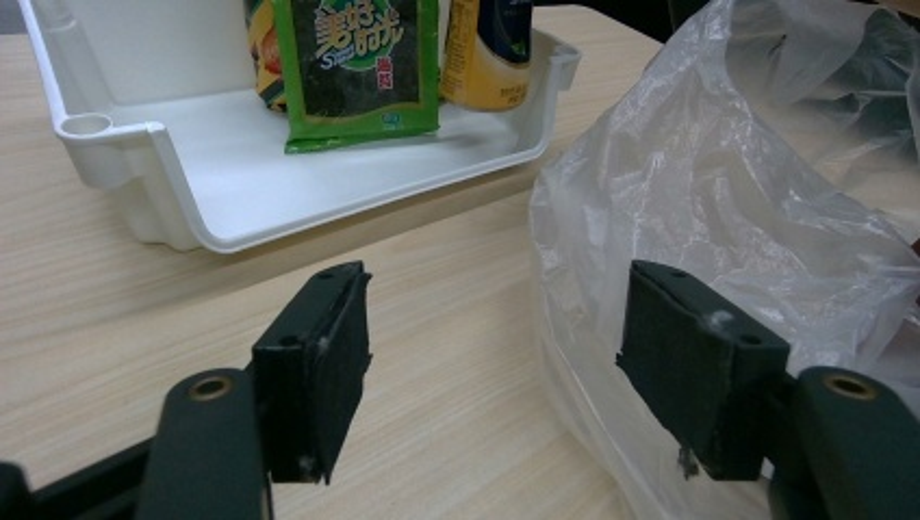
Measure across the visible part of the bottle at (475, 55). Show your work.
Actual size ≈ 5.3 cm
Edge pixels: (445, 55), (530, 55)
Apparent size = 530 - 445 = 85 px
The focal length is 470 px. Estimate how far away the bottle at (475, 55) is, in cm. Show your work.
Depth = focal length × actual size / apparent size = 470 × 5.3 / 85 = 29.3 cm
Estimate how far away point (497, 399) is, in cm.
21.4
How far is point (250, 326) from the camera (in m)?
0.221
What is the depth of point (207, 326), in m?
0.218
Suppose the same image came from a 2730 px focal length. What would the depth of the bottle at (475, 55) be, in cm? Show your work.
Depth = focal length × actual size / apparent size = 2730 × 5.3 / 85 = 170.2 cm
